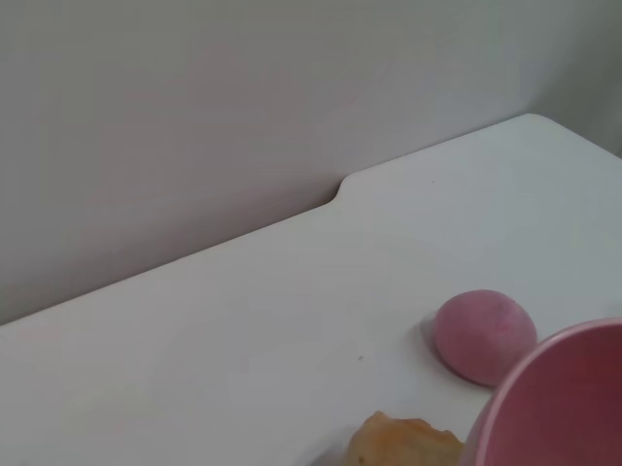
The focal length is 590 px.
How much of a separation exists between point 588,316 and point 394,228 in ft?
0.546

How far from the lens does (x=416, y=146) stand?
62.5 cm

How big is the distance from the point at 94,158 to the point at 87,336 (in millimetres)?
105

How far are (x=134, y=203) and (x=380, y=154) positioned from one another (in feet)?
0.891

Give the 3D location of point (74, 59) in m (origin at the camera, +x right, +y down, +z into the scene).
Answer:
(-0.117, -0.090, 0.304)

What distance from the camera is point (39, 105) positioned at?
12.05 inches

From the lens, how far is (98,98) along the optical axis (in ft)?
1.074

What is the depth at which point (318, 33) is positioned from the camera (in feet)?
1.372

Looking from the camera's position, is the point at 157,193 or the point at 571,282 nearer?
the point at 157,193

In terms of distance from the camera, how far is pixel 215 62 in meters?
0.369

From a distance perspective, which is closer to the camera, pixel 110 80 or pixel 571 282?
pixel 110 80

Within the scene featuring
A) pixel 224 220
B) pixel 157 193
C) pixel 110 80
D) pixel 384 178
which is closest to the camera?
pixel 110 80

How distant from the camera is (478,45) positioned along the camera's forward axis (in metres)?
0.590

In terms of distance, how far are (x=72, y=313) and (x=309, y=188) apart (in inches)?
9.41

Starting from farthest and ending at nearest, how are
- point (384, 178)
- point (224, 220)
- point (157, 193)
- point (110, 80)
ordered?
point (384, 178) > point (224, 220) > point (157, 193) > point (110, 80)

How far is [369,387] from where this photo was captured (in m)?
0.366

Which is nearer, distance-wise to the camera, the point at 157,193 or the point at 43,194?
the point at 43,194

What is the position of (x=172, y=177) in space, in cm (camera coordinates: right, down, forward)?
(-9.0, -4.0, 40.2)

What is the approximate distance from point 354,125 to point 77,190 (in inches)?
9.95

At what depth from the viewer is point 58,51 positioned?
296 mm

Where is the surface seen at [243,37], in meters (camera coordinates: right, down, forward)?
(-0.038, -0.124, 0.372)

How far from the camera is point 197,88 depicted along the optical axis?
0.372m

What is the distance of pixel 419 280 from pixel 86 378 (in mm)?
251
